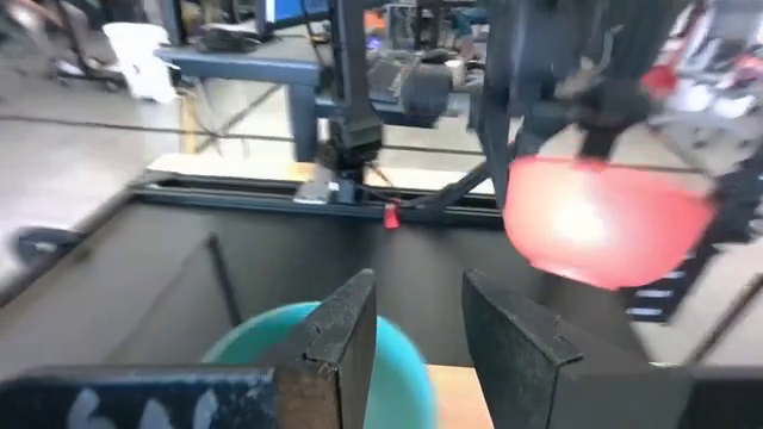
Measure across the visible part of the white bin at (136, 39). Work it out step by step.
True span ≈ 65.5 cm
Edge pixels: (134, 23), (144, 97)
Span in pixels = √((144 − 134)² + (97 − 23)²) = 75 px
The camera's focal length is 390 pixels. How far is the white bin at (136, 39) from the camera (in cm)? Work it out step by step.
Depth = focal length × true span / span in pixels = 390 × 65.5 / 75 = 340.6 cm
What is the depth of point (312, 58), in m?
0.972
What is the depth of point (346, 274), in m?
0.518
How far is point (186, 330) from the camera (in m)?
0.433
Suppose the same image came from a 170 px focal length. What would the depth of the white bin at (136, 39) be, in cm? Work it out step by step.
Depth = focal length × true span / span in pixels = 170 × 65.5 / 75 = 148.5 cm
